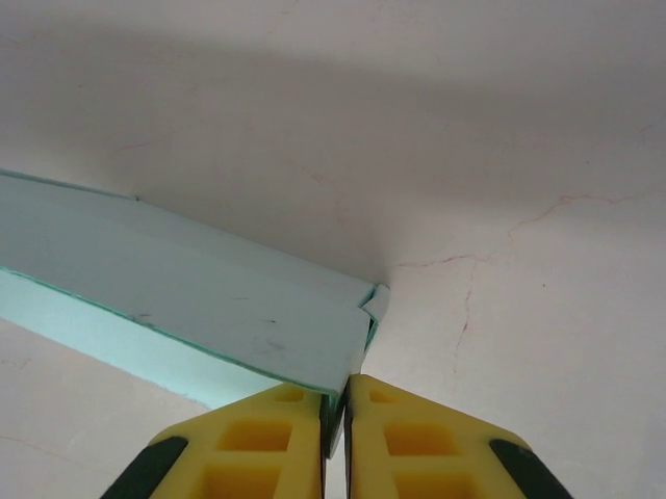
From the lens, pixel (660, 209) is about 18.3 centimeters away.
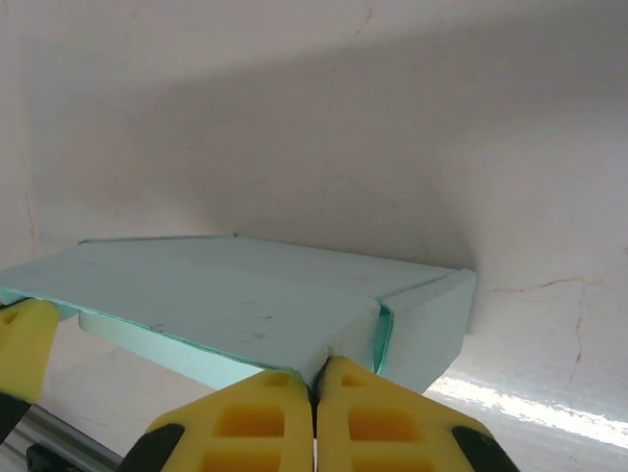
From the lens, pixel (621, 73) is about 15.9 centimeters away.
